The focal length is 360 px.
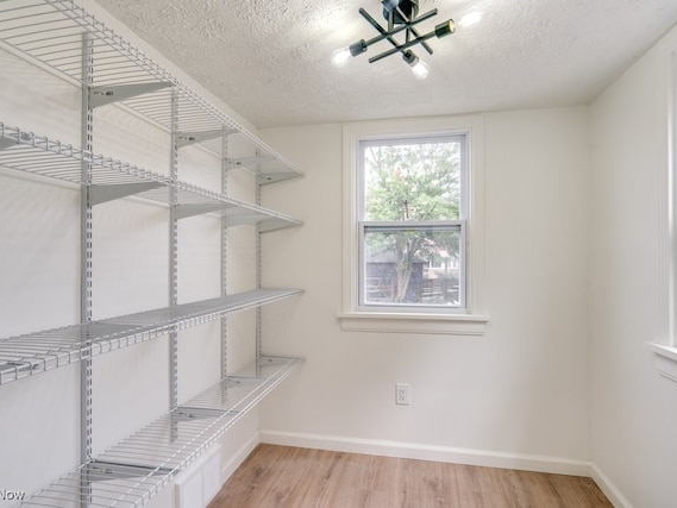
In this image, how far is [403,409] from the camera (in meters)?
2.34

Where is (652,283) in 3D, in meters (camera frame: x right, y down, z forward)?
(1.40, 0.13, 1.60)

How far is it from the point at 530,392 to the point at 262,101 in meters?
2.38

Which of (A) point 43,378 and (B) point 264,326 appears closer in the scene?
(A) point 43,378

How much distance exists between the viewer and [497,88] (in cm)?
195

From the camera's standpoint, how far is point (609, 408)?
1.94 m

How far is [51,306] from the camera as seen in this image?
3.62 ft

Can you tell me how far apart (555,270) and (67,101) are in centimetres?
248

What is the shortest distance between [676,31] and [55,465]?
2.72m

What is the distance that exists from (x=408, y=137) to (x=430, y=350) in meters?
1.41

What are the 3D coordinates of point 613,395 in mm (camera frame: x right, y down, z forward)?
(1467, 755, 1910)

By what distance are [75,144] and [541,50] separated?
189 cm

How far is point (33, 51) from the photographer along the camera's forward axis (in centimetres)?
109

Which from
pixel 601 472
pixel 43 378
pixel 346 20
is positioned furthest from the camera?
pixel 601 472

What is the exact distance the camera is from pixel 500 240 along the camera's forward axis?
2.23 meters

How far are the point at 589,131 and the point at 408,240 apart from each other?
124 centimetres

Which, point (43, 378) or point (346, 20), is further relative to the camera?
point (346, 20)

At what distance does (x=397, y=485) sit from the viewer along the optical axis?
2.03 meters

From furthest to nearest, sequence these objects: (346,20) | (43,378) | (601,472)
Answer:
(601,472) → (346,20) → (43,378)

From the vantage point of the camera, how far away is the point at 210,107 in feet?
4.46

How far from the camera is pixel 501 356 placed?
222 centimetres

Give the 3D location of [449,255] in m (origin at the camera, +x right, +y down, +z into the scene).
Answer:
(0.73, 0.01, 2.37)

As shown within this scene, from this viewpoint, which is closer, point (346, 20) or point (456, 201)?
point (346, 20)
